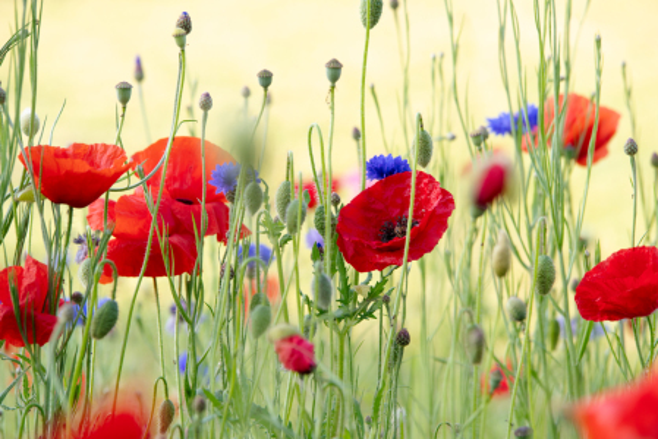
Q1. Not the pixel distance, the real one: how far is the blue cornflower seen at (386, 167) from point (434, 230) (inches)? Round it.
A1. 3 in.

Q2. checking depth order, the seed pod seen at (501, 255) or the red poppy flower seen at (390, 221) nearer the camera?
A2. The seed pod.

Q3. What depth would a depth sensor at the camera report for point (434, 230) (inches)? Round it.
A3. 25 in.

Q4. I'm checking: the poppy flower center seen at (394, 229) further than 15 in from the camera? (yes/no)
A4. Yes.

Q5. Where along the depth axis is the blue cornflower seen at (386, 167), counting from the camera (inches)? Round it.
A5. 27 in.

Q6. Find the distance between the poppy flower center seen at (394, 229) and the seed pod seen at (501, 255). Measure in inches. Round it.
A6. 5 in.

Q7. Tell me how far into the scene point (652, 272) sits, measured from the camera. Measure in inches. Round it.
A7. 25 in.

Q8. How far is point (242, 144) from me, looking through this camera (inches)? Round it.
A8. 20 in.

